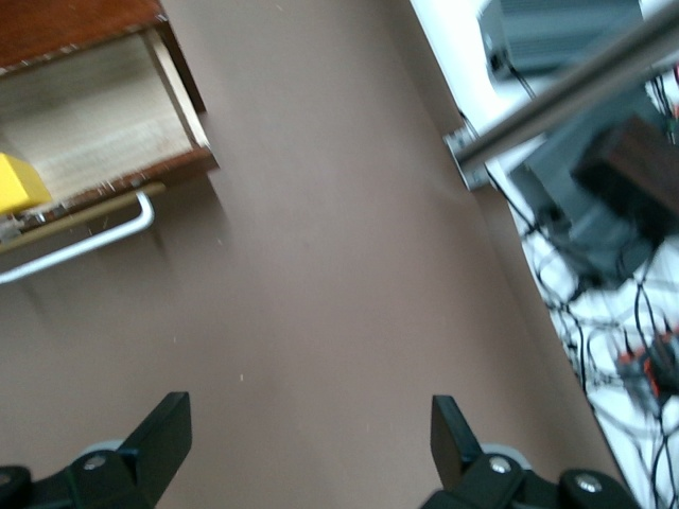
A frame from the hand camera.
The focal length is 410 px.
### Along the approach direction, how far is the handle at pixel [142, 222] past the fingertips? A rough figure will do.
0.28 metres

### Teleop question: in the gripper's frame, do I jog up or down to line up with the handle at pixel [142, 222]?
up

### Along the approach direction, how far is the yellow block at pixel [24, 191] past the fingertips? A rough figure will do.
0.23 metres

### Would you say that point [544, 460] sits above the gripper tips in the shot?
no

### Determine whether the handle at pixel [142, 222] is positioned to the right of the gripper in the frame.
no

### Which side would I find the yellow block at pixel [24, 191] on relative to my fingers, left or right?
left

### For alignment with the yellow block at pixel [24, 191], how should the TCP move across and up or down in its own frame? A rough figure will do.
left: 0.28 metres and up: 0.09 metres

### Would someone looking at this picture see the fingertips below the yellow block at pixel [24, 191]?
yes

